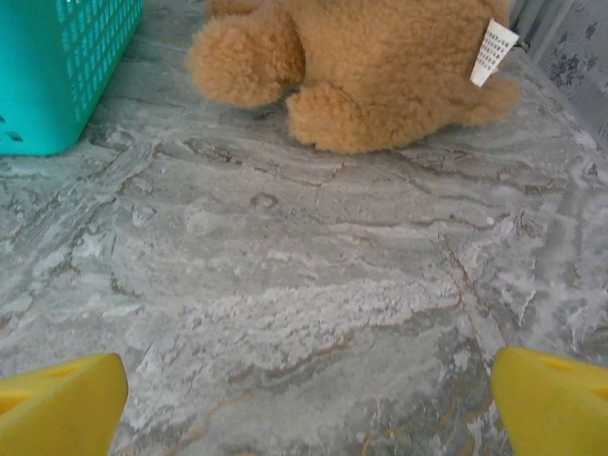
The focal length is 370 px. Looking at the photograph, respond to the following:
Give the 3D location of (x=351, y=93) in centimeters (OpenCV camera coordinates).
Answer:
(2.5, -7.1, 19.4)

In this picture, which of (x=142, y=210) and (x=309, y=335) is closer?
(x=309, y=335)

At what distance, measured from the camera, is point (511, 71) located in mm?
318

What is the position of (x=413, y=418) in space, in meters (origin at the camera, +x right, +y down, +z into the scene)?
(0.040, 0.070, 0.136)

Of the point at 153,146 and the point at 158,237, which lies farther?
the point at 153,146

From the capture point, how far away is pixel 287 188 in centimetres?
20.7

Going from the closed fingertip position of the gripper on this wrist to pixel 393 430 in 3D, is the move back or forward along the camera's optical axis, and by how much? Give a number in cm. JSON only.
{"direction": "forward", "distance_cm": 4.0}

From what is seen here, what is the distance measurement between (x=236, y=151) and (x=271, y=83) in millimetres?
44

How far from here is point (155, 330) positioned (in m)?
0.150

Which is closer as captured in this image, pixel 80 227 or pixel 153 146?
pixel 80 227

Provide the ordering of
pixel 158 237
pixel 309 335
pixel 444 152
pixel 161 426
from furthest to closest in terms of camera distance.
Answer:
pixel 444 152, pixel 158 237, pixel 309 335, pixel 161 426

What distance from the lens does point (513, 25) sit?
421mm

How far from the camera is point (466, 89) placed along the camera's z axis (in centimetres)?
18.5

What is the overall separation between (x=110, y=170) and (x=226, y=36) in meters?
0.097

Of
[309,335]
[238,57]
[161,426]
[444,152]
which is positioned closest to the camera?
[161,426]

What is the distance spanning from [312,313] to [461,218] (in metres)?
0.102

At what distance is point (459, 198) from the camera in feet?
0.696

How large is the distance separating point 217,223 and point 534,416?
150 millimetres

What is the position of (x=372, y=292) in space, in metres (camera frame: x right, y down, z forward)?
(0.031, 0.029, 0.169)

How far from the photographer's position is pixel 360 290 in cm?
16.9

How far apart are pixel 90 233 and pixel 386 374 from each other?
0.492 ft

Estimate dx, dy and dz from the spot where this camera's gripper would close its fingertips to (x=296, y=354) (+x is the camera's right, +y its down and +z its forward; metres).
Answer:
(-0.004, 0.015, 0.055)

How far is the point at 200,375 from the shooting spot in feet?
0.461

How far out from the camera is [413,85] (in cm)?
18.5

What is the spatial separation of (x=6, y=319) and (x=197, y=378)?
0.272 ft

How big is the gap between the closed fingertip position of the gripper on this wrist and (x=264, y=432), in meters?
0.054

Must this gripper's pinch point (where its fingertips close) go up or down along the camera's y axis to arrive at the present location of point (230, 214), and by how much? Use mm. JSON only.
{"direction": "up", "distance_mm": 43}
